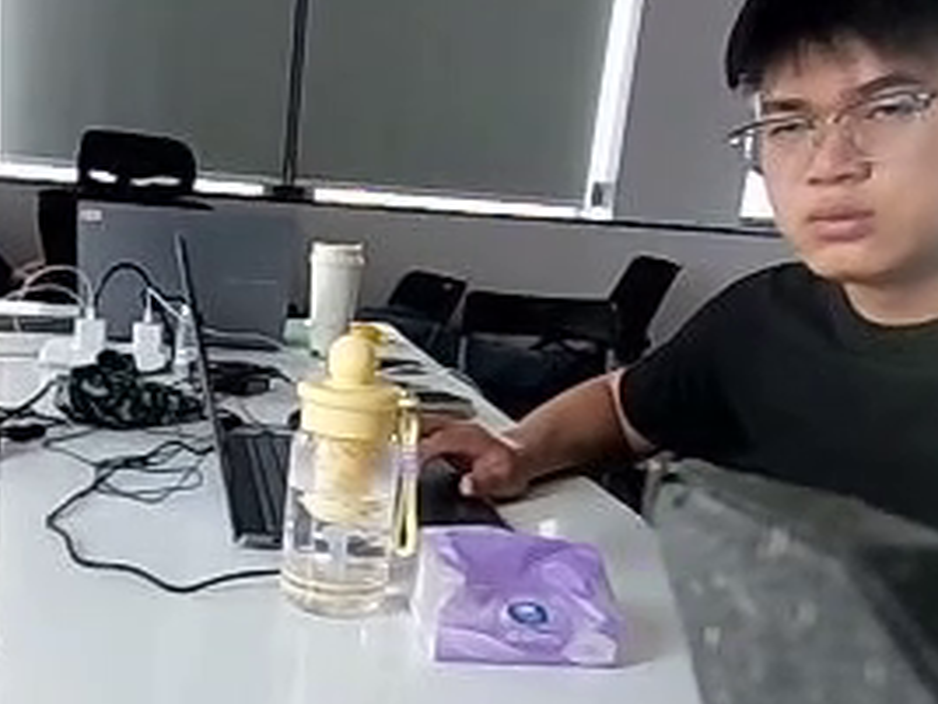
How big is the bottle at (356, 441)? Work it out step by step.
Real size ~ 18.8 cm
Opposite edges: (343, 616), (364, 336)
Size in the image = sqrt((364 - 343)**2 + (616 - 336)**2) = 281 px
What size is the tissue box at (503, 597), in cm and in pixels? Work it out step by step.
Real size ~ 12.7 cm
Opposite edges: (414, 597), (614, 597)
Size in the image = 614 - 414 = 200 px
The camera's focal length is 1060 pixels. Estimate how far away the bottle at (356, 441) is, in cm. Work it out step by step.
Distance from the camera = focal length * real size / size in the image = 1060 * 18.8 / 281 = 70.9 cm
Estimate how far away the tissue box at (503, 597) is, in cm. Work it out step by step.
Distance from the camera = focal length * real size / size in the image = 1060 * 12.7 / 200 = 67.3 cm
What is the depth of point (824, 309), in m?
0.864
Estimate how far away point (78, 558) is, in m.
0.769
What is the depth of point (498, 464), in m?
0.986
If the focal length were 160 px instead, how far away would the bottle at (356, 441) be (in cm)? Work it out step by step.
Distance from the camera = focal length * real size / size in the image = 160 * 18.8 / 281 = 10.7 cm
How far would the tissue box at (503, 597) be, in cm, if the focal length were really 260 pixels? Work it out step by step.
Distance from the camera = focal length * real size / size in the image = 260 * 12.7 / 200 = 16.5 cm
